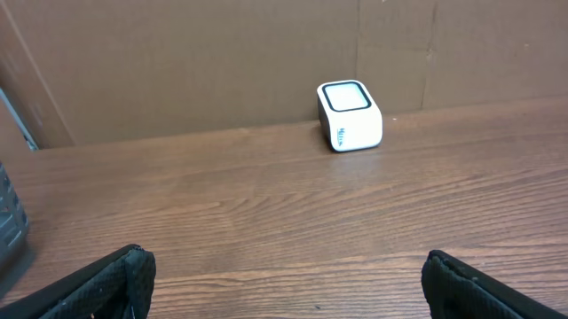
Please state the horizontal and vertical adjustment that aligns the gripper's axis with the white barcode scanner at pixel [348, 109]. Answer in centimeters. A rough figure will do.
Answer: right: 11 cm, then down: 6 cm
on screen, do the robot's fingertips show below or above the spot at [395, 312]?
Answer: above
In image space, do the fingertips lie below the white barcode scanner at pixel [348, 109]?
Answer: yes
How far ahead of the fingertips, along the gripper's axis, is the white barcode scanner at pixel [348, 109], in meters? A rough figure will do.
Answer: 0.40 m
